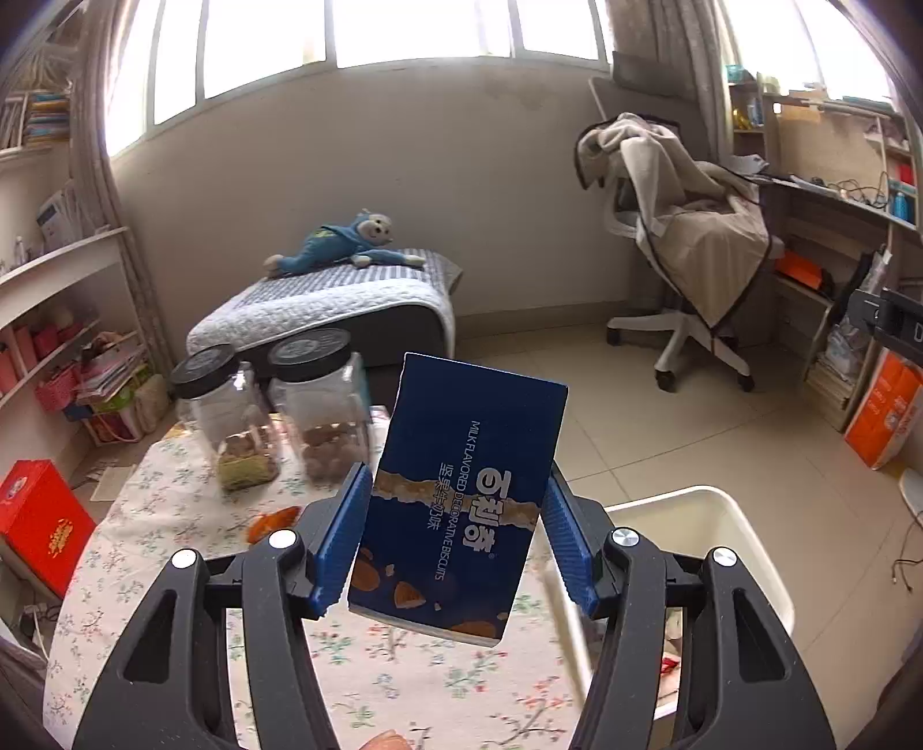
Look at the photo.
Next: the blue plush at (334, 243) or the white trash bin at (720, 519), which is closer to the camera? The white trash bin
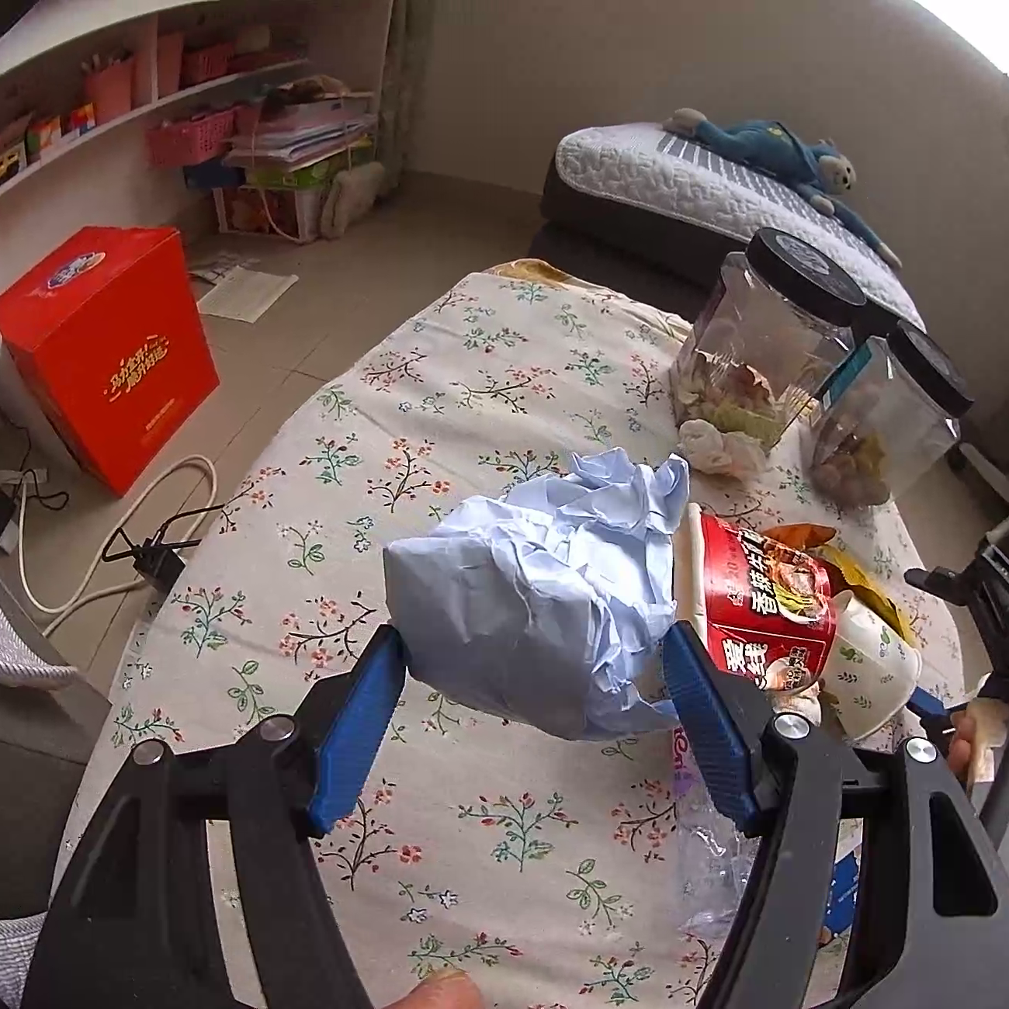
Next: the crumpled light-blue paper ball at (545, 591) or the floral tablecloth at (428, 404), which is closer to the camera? The crumpled light-blue paper ball
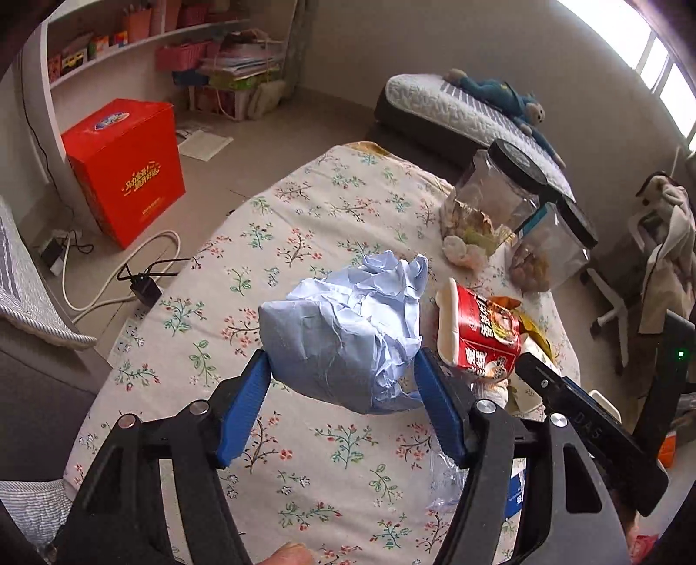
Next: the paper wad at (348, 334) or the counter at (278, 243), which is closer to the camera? The paper wad
